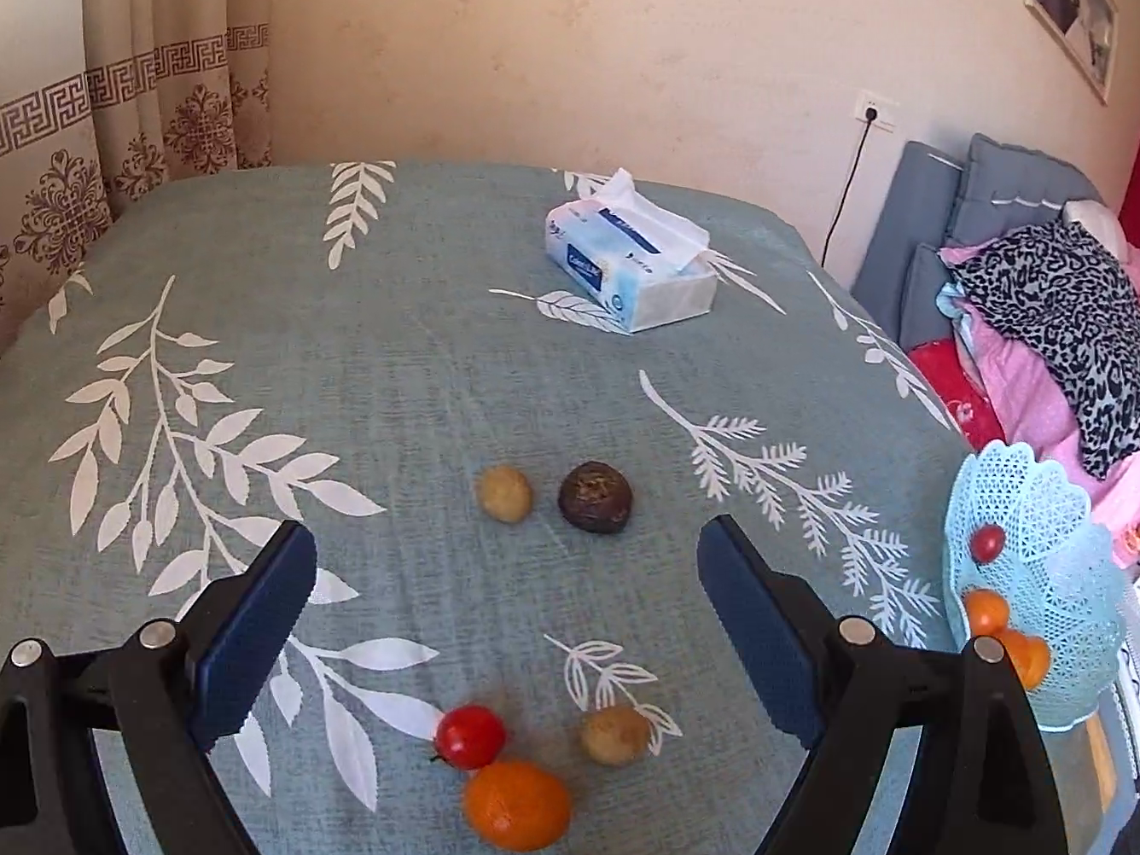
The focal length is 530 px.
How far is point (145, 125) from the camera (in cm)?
46.2
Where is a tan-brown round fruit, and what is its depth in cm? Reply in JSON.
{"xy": [613, 734], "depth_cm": 16.7}
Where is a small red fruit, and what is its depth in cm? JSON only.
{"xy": [471, 734], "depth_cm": 16.4}
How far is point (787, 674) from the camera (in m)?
0.07
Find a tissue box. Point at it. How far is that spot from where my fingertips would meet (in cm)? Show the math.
Where the fingertips would meet: pixel (505, 516), depth ≈ 13.1 cm
Tissue box: pixel (590, 241), depth ≈ 40.2 cm
Forward = object depth − fingertip depth = 40.2 − 13.1 = 27.1 cm
Right of the fingertips ≈ 6.6 cm
Down from the fingertips ≈ -14.4 cm
Total distance = √(forward² + right² + down²) = √(27.1² + 6.6² + (-14.4)²) = 31.4 cm
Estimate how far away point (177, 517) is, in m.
0.23
